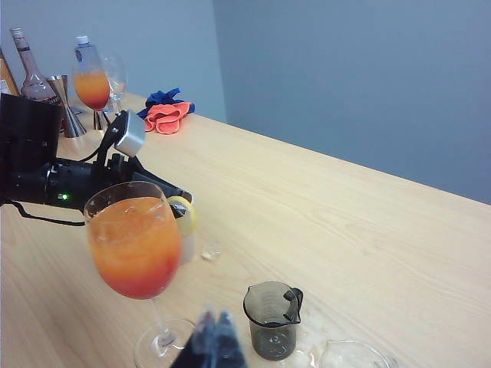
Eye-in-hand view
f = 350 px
* **the goblet at pixel column 136, row 248 left or right of hand:** left
* **axial distance tip to the goblet at pixel column 136, row 248 (centimeters):** 14.7
